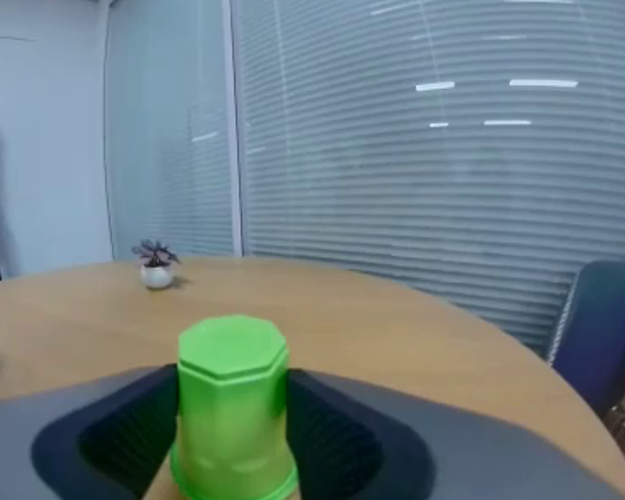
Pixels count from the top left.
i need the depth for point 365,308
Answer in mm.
386
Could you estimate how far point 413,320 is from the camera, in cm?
35.3
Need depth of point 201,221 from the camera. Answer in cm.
82.4
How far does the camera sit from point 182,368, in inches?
3.8
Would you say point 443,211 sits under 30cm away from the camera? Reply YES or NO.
NO
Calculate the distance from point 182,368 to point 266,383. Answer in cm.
3.8
